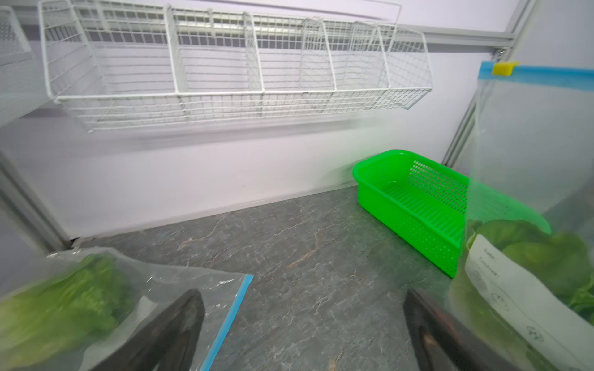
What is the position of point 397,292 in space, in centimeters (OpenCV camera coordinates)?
(18.7, 19.7, 39.9)

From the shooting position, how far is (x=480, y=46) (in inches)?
24.20

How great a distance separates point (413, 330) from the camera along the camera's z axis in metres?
0.090

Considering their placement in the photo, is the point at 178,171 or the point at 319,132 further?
the point at 319,132

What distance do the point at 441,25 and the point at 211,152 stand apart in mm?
642

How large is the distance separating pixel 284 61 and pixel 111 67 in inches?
11.75

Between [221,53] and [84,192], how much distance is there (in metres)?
0.406

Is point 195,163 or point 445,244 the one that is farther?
point 195,163

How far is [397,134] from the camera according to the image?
68.6 centimetres

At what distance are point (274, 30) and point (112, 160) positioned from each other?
1.355ft

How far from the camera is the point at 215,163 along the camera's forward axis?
51.9cm

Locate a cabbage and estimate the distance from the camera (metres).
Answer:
(65, 305), 0.276 metres

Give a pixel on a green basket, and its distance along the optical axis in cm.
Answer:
[414,192], 64.2 cm

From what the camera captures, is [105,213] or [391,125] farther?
[391,125]

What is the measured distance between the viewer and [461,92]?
0.688m

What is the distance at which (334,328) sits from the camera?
34.7 cm

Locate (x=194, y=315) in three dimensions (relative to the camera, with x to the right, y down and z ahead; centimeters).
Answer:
(-4.5, 5.4, 9.0)

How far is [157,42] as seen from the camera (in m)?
0.344

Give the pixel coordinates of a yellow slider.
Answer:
[505, 68]

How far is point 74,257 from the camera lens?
0.314 meters

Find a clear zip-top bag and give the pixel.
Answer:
(527, 161)
